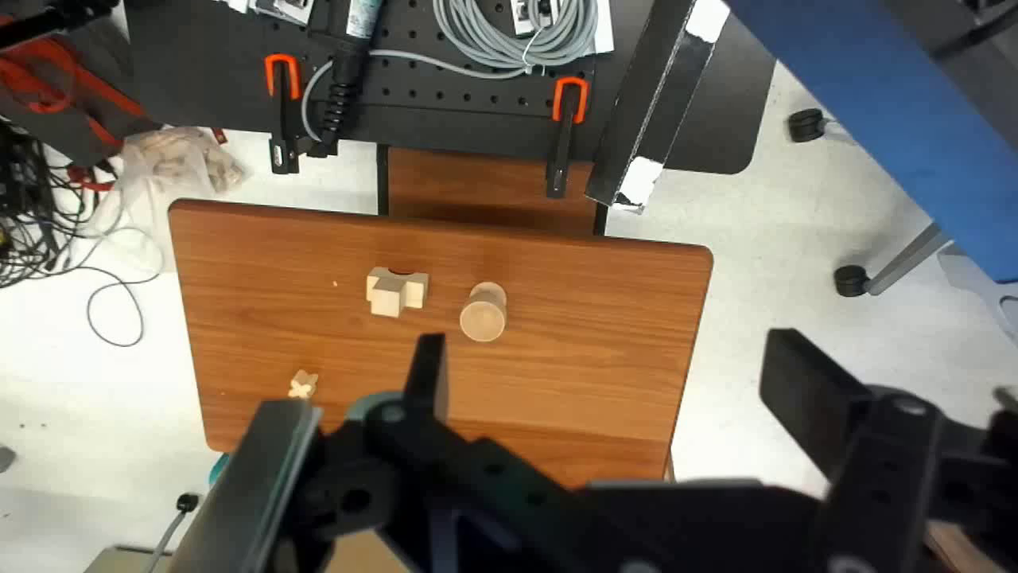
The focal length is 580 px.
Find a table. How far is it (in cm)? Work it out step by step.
Pixel: (572, 318)
Edge pixels: (186, 321), (688, 370)
Size in the image = sqrt((688 - 186)^2 + (370 - 321)^2) = 504 px
Actual size ≈ 59.2 cm
Depth = focal length * actual size / size in the image = 580 * 59.2 / 504 = 68.1 cm
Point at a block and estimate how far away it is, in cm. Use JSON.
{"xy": [416, 288], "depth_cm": 61.0}
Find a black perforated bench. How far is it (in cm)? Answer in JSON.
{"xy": [454, 99], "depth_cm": 54.1}
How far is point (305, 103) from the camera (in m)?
0.544
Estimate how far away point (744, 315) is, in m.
1.448
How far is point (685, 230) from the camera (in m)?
1.371
